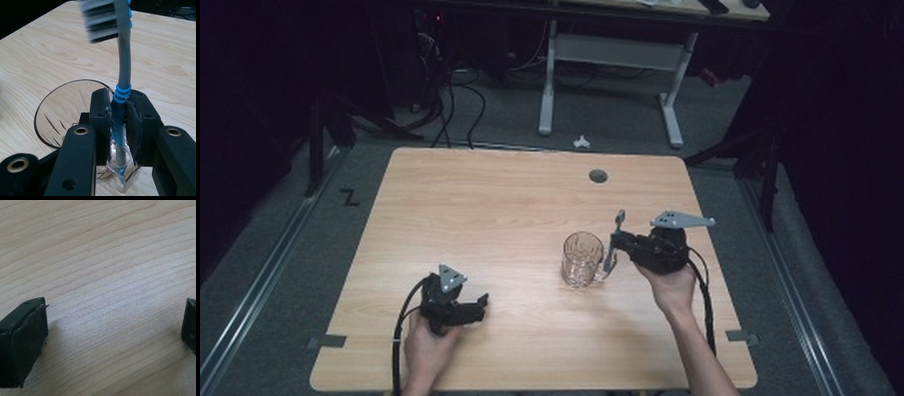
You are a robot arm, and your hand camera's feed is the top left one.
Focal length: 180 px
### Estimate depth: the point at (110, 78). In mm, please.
roughly 326 millimeters

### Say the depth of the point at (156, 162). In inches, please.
roughly 3.0 inches

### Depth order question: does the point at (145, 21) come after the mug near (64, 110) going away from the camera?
yes

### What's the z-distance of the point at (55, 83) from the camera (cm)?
roughly 34.6 centimeters

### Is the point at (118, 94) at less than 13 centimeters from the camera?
yes

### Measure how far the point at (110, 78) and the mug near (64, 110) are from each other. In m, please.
roughly 0.150 meters

